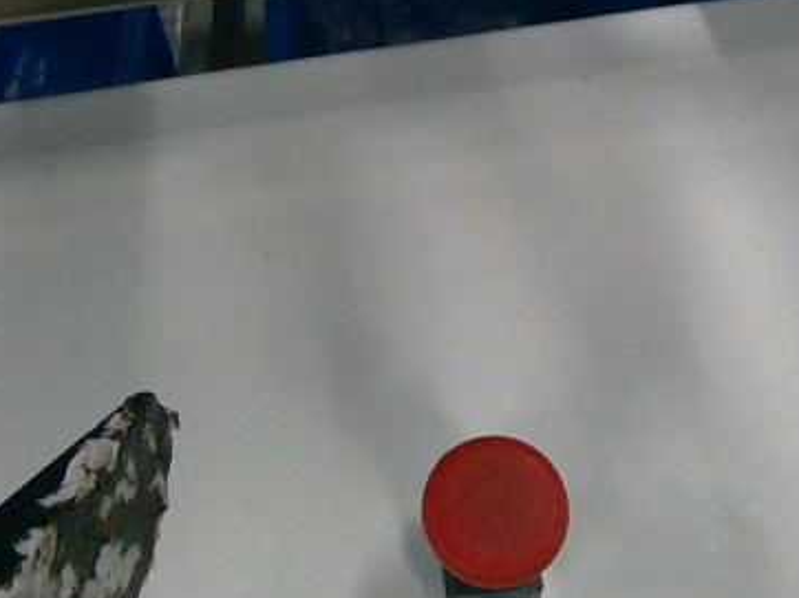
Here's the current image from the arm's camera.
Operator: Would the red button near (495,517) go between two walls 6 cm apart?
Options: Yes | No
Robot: Yes
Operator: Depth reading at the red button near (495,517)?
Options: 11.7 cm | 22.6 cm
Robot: 22.6 cm
